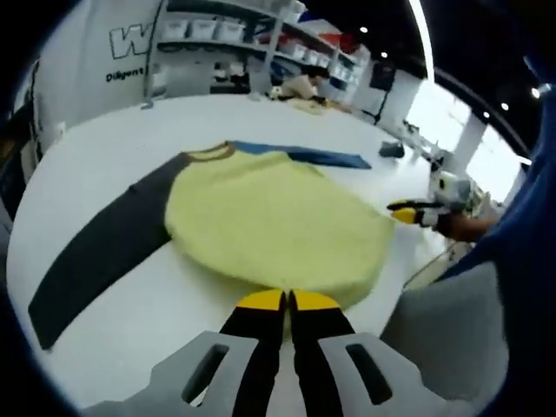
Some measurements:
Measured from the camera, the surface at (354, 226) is 32.0 centimeters away.
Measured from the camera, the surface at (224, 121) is 56.8 centimeters away.
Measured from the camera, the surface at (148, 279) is 16.1 centimeters away.
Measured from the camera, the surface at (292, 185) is 36.2 centimeters away.
